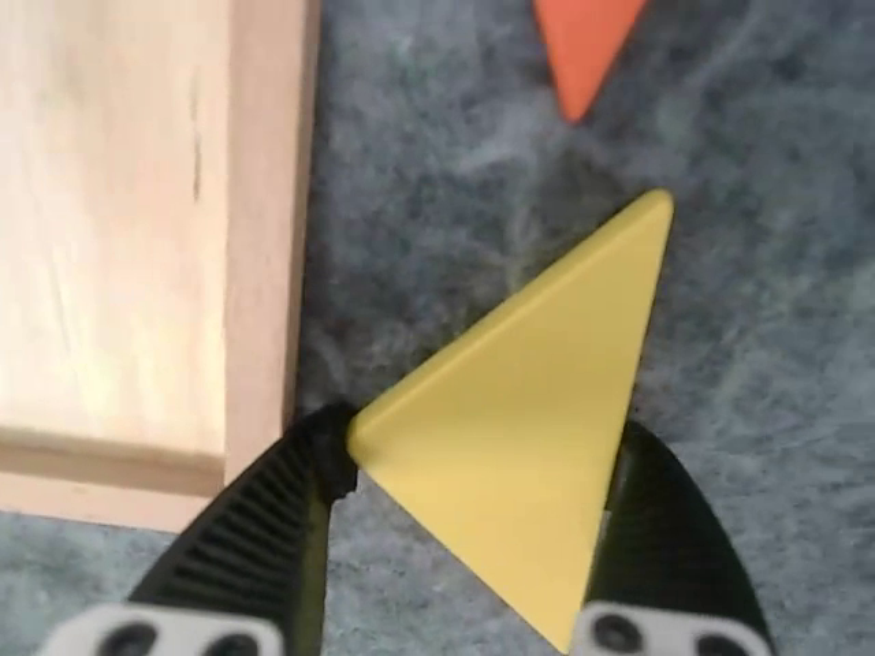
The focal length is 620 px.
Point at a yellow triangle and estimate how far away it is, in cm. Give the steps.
Location: (494, 443)
Endpoints: (410, 374), (622, 424)
Size in the image = √((622 − 410)² + (424 − 374)²) = 218 px
True size ≈ 3.8 cm
Distance = focal length × true size / size in the image = 620 × 3.8 / 218 = 10.8 cm
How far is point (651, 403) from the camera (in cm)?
11.5
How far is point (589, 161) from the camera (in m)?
0.096
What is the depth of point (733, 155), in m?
0.094
